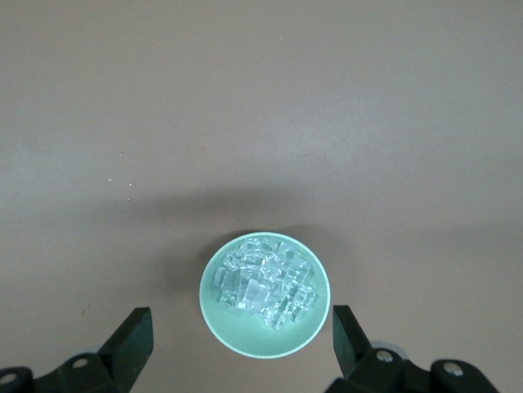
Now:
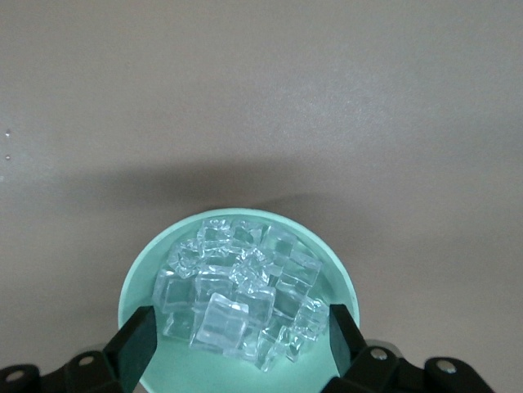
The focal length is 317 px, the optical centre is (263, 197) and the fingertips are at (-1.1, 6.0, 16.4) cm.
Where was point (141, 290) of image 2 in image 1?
[209, 277]
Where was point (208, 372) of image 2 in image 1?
[244, 328]
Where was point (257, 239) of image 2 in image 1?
[274, 250]
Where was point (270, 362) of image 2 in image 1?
[280, 324]
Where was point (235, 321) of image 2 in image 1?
[261, 296]
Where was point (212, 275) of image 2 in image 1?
[248, 269]
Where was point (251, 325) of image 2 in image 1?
[270, 299]
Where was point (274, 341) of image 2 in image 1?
[283, 312]
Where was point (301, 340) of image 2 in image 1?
[298, 308]
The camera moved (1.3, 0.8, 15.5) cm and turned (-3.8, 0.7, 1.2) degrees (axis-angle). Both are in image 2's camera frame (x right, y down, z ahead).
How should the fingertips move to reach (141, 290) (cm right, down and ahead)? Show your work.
In image 1: (209, 277)
Lens distortion: small
Corrected for the turn = (209, 277) rotated by (3.8, -0.7, -1.2) degrees = (207, 256)
Shift in x = 207 - 141 = 66 px
Pixels from centre = 207 - 263 = -56 px
Depth = (focal length · move right - pixels from centre · move ahead) / shift = (317 · 1.3 - (-56) · 15.5) / 66 = (412.1 - (-868)) / 66 = 1280.1 / 66 = 19.4 cm
Right of the camera = (x - centre x) · depth / focal length = (141 - 263) · 19.4 / 317 = -7.5 cm
Down from the camera = (y - centre y) · depth / focal length = (290 - 197) · 19.4 / 317 = 5.7 cm
From the fingertips = (right, down, depth) - fingertips = (-7.5, 5.7, 19.4) - (-1.1, 6.0, 16.4) = (-6.4, -0.3, 3.0) cm
Between the fingers? no
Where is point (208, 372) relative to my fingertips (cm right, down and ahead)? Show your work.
In image 1: (244, 328)
Lens distortion: small
Corrected for the turn = (244, 328) rotated by (3.8, -0.7, -1.2) degrees = (243, 304)
Shift in y = 304 - 372 = -68 px
Pixels from centre = 304 - 197 = 107 px
Depth = (focal length · move down - pixels from centre · move ahead) / shift = (317 · 0.8 - 107 · 15.5) / (-68) = (253.6 - 1658.5) / (-68) = -1404.9 / (-68) = 20.7 cm
Right of the camera = (x - centre x) · depth / focal length = (208 - 263) · 20.7 / 317 = -3.6 cm
Down from the camera = (y - centre y) · depth / focal length = (372 - 197) · 20.7 / 317 = 11.4 cm
From the fingertips = (right, down, depth) - fingertips = (-3.6, 11.4, 20.7) - (-1.1, 6.0, 16.4) = (-2.5, 5.4, 4.3) cm
Between the fingers? no
